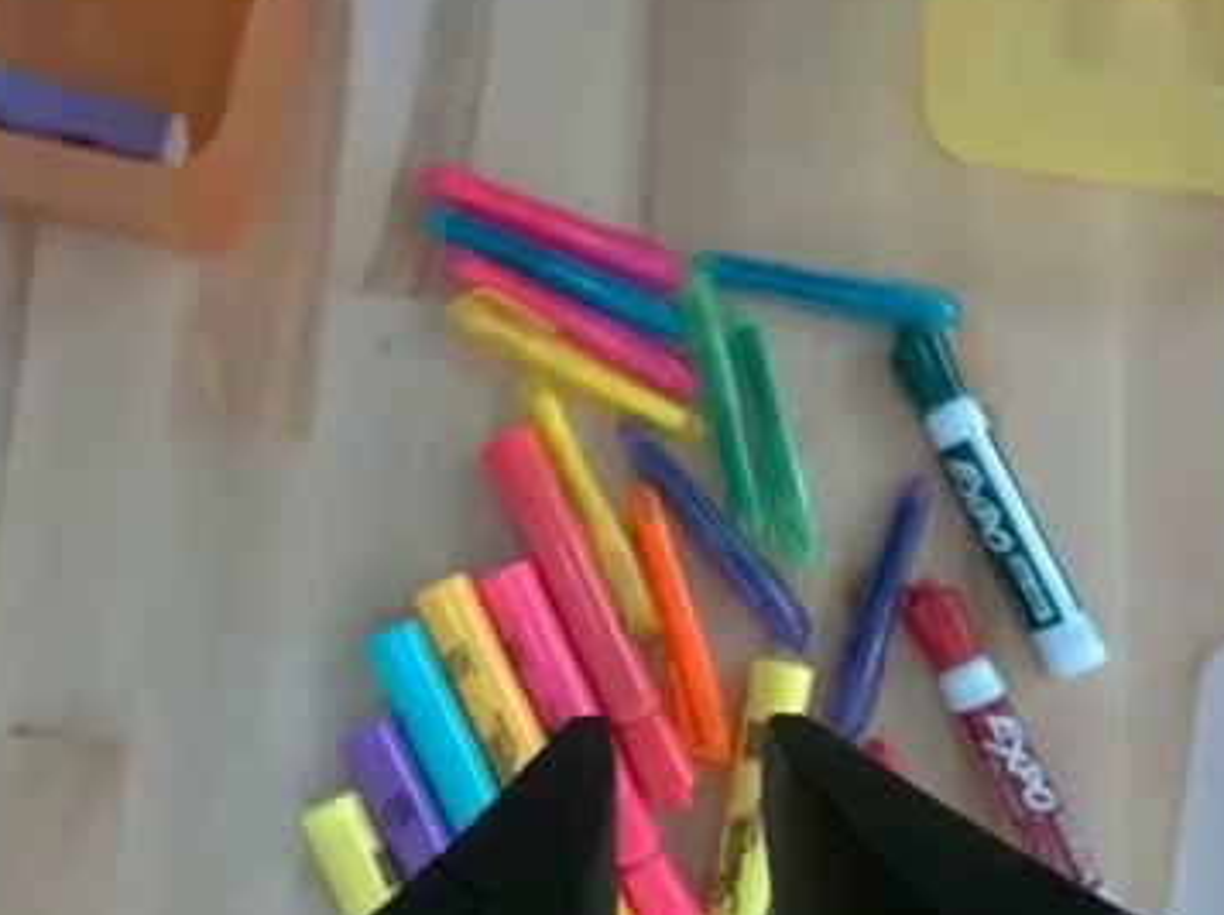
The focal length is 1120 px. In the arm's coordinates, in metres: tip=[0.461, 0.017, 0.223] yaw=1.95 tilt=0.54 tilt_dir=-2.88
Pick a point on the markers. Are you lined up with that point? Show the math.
Markers: pixel (574, 574)
Where the gripper would land: (581, 780)
Gap right in the picture ≈ -0.004 m
Gap up in the picture ≈ 0.060 m
Picture right, in the arm's axes = (cos(yaw), sin(yaw)) = (cos(1.95), sin(1.95)) = (-0.370, 0.929)
Picture up, in the arm's axes = (-sin(yaw), cos(yaw)) = (-0.929, -0.370)
Move = gap right · picture right + gap up · picture up = -0.004 · (-0.370, 0.929) + 0.060 · (-0.929, -0.370) = (-0.054, -0.026) m
New position = tip + move = (0.461, 0.017) + (-0.054, -0.026) = (0.407, -0.009) m
Length of the move = √((-0.054)² + (-0.026)²) = 0.060 m
Lined up (within 0.02 m)? 0.060 ≥ 0.02, so no
